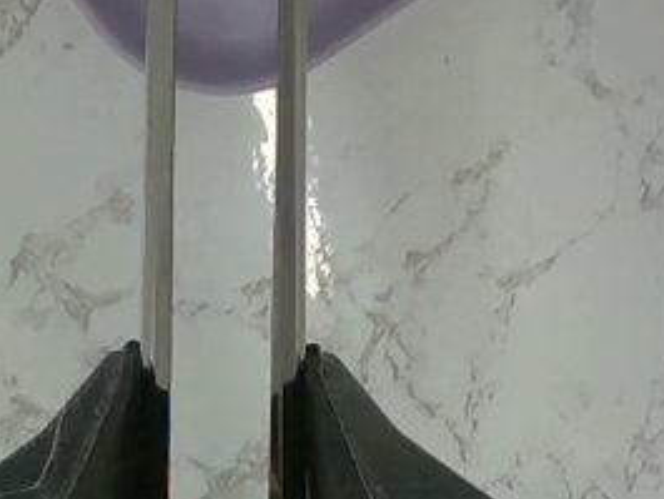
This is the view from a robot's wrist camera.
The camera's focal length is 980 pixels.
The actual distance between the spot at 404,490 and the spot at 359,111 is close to 15.8 centimetres.
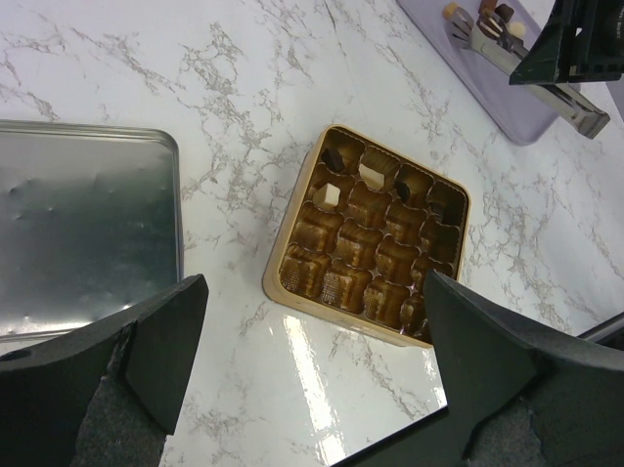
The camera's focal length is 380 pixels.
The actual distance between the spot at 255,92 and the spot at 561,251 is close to 46.2 centimetres.
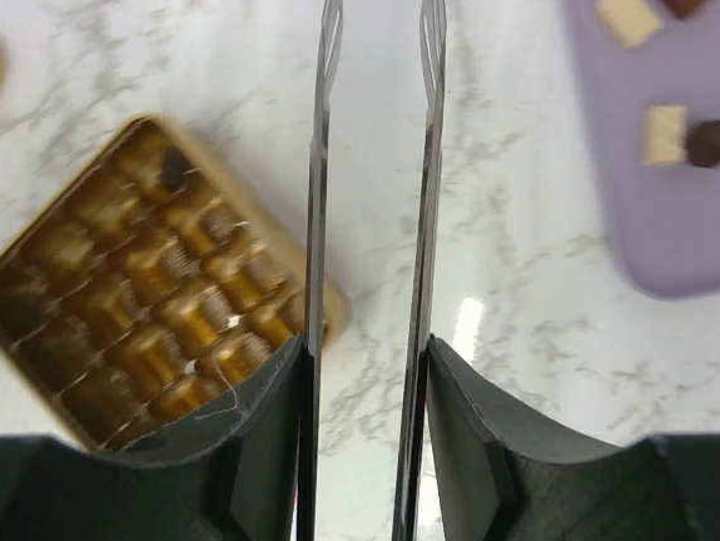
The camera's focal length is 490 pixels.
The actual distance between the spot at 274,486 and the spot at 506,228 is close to 26.7 centimetres.
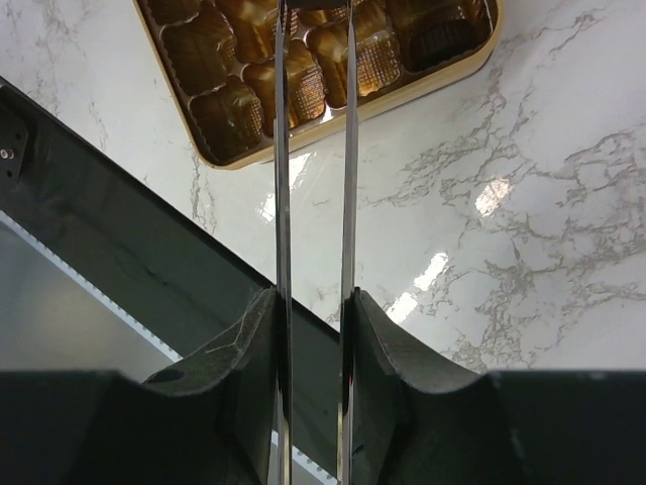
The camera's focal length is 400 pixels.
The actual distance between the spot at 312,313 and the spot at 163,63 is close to 20.2 centimetres.
